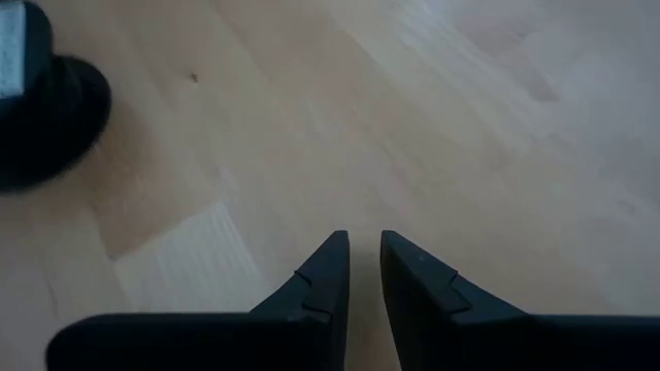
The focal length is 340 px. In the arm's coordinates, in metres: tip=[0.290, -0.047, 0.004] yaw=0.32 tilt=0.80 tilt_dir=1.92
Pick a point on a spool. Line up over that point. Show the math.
Spool: at (40, 113)
Spot straight below the gripper: (363, 252)
Gap right in the image: about -0.111 m
Gap up in the image: about 0.041 m
Image right, in the arm's axes = (cos(yaw), sin(yaw)) = (cos(0.32), sin(0.32)) = (0.949, 0.315)
Image up, in the arm's axes = (-sin(yaw), cos(yaw)) = (-0.315, 0.949)
Move = gap right * image right + gap up * image up = -0.111 * (0.949, 0.315) + 0.041 * (-0.315, 0.949) = (-0.118, 0.004) m
New position = tip + move = (0.290, -0.047) + (-0.118, 0.004) = (0.172, -0.043) m
Length of the move = sqrt((-0.118)^2 + 0.004^2) = 0.118 m
Already lined up (within 0.02 m)? 0.118 >= 0.02, so no
